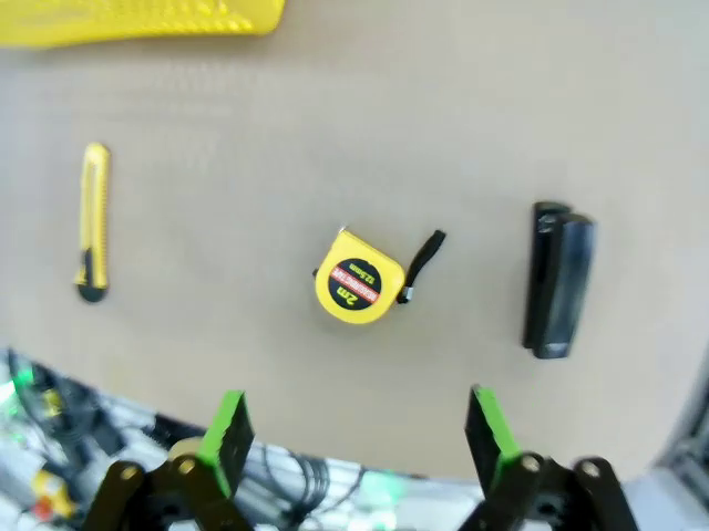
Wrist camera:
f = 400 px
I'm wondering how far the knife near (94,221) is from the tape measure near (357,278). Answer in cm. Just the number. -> 23.9
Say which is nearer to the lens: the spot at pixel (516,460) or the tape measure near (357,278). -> spot at pixel (516,460)
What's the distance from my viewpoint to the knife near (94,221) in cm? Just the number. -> 30.4
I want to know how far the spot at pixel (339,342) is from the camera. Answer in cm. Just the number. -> 32.3
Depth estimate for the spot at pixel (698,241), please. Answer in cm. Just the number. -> 28.3
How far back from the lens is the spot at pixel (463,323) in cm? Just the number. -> 31.3
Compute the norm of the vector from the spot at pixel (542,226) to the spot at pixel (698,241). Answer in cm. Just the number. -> 18.8
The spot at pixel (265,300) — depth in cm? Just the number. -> 31.9
